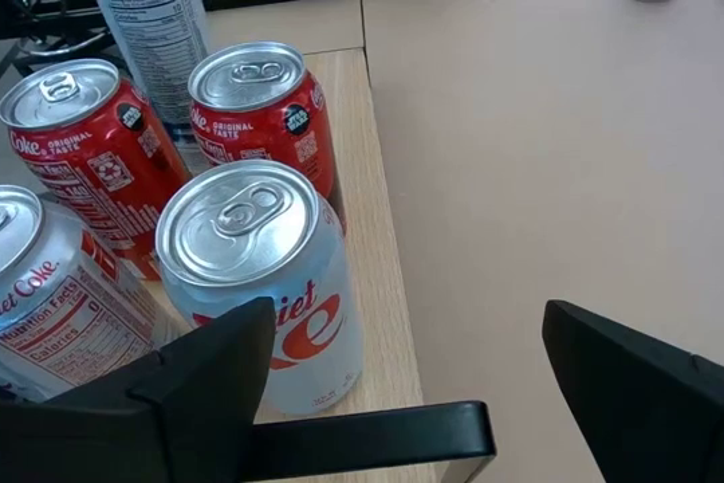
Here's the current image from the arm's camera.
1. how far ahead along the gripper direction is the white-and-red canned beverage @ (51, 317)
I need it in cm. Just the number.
4.6
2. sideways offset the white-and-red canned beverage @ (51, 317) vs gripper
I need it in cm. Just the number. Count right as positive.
-13.0
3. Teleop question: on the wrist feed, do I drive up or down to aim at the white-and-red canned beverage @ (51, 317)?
down
